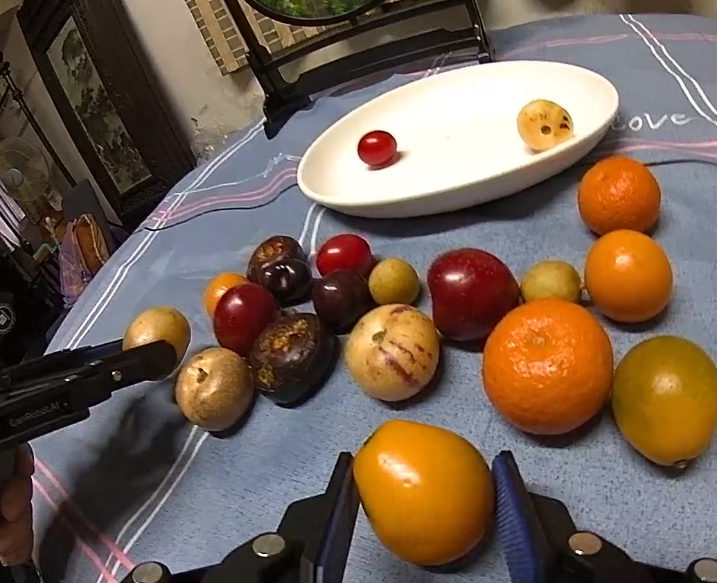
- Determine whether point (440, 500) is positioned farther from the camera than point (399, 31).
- No
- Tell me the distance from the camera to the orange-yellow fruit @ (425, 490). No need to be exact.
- 9 cm or so.
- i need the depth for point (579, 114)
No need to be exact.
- Maybe 28 cm.
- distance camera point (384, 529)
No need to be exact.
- Roughly 9 cm.
